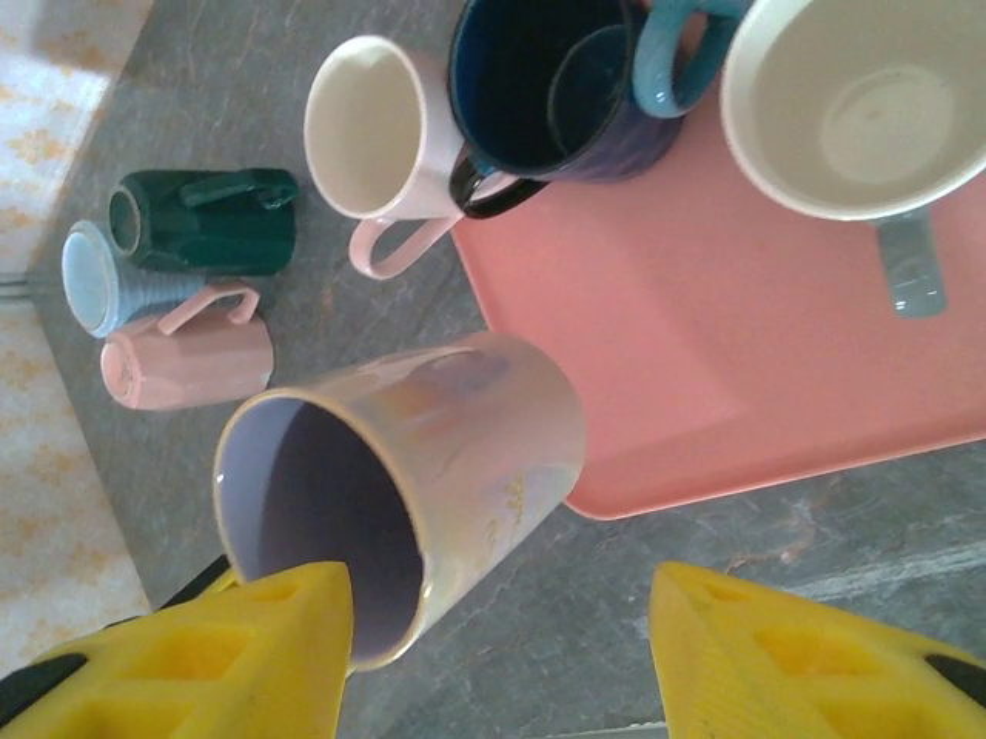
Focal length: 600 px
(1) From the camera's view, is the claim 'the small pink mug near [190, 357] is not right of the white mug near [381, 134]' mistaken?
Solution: no
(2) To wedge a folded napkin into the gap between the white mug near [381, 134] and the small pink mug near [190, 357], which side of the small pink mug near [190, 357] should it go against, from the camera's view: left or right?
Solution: right
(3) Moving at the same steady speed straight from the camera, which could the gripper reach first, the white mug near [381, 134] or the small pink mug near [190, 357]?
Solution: the white mug
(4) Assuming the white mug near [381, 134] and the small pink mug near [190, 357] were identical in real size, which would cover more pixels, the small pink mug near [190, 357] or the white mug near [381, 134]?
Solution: the white mug
